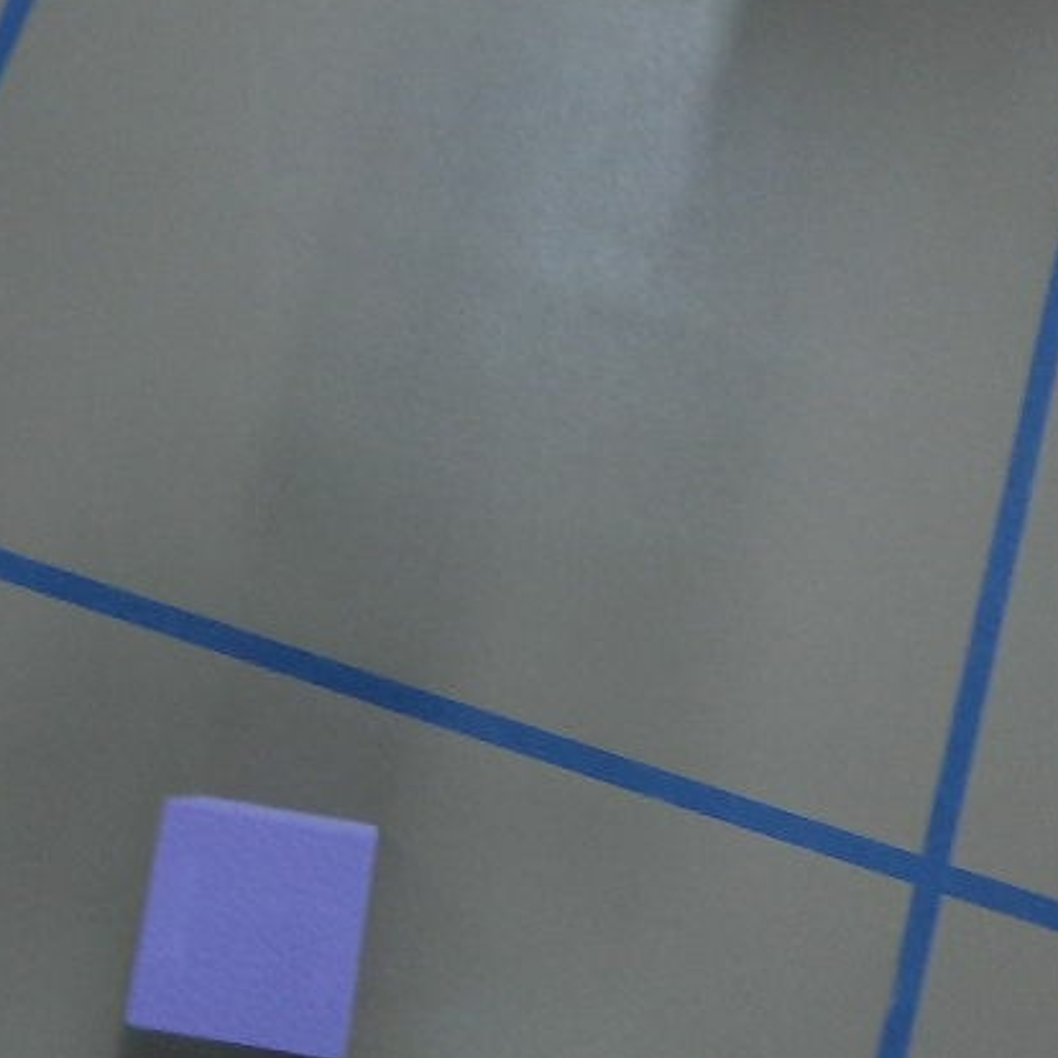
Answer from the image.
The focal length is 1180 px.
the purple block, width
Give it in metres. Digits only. 0.060
